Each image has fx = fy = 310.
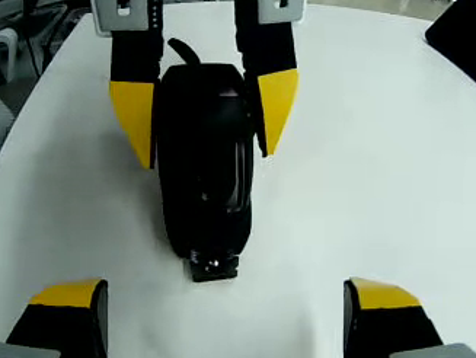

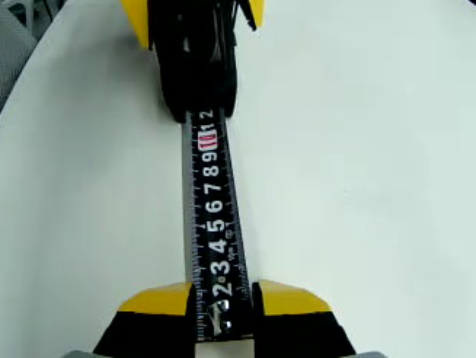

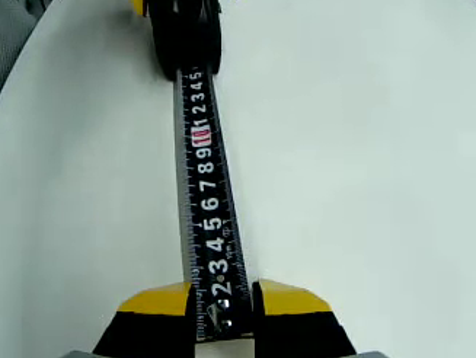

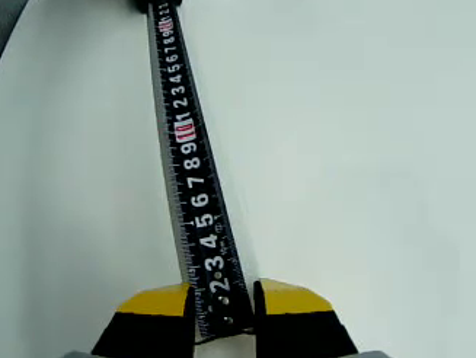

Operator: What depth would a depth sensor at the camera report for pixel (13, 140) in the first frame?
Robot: 21.5 centimetres
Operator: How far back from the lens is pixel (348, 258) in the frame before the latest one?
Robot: 13.9 centimetres
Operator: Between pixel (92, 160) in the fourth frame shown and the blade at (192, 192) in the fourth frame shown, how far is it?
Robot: 6.6 centimetres
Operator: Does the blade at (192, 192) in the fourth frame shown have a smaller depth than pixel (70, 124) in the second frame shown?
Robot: yes
